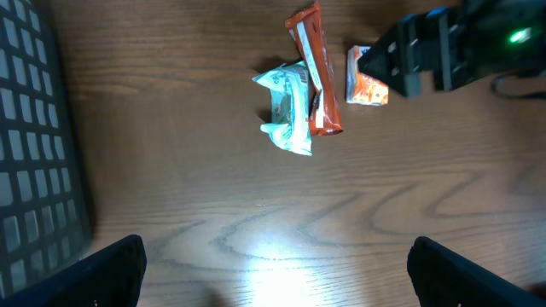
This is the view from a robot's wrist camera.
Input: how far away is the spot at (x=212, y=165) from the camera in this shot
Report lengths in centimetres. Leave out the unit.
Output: 37.4
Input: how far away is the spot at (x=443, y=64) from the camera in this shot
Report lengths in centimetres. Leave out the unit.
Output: 22.7
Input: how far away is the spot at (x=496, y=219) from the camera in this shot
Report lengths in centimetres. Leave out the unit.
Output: 41.3
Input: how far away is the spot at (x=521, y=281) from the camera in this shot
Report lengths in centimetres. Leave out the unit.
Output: 41.6
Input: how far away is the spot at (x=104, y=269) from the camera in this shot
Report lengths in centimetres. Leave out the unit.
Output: 7.7
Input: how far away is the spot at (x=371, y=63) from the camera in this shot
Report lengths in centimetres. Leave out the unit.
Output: 28.4
